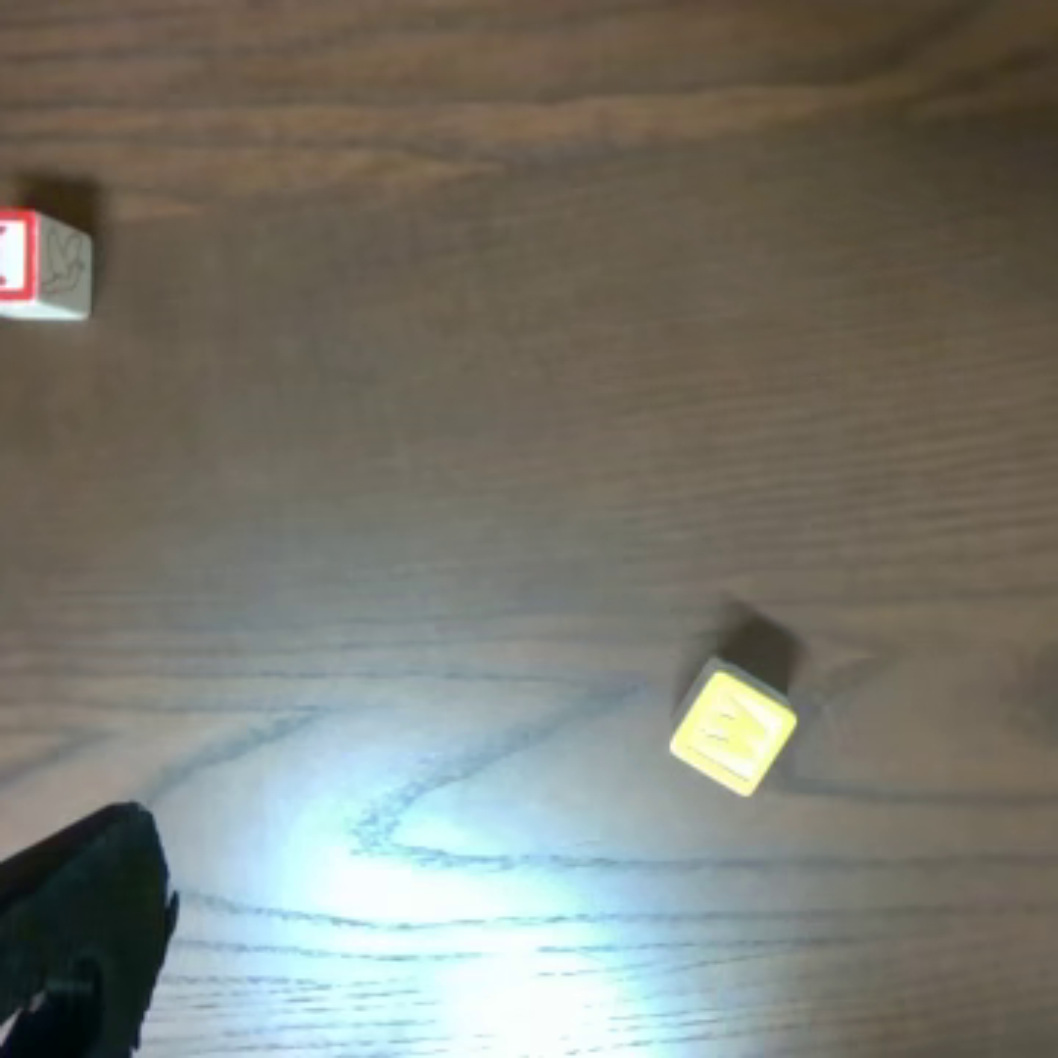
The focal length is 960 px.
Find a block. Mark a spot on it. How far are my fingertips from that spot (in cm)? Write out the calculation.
Where the fingertips would meet: pixel (612, 875), depth ≈ 9.5 cm
Block: pixel (19, 251), depth ≈ 30.5 cm
Forward = object depth − fingertip depth = 30.5 − 9.5 = 21.0 cm
Right of the fingertips ≈ -19.2 cm
Down from the fingertips ≈ -12.3 cm
Straight-line distance = √(forward² + right² + down²) = √(21.0² + (-19.2)² + (-12.3)²) = 31.0 cm
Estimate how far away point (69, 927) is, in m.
0.079
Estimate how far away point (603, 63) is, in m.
0.324
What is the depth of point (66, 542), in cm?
33.9
